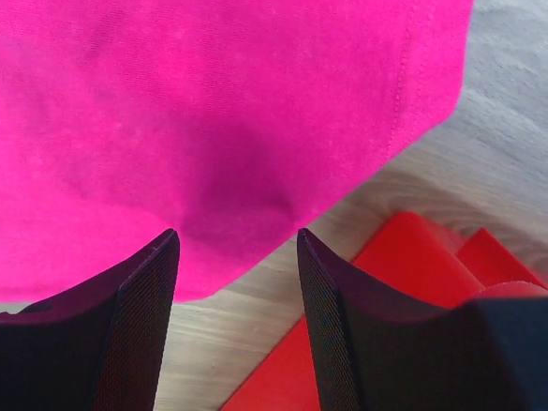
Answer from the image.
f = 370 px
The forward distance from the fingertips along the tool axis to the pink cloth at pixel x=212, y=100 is 2.9 centimetres.
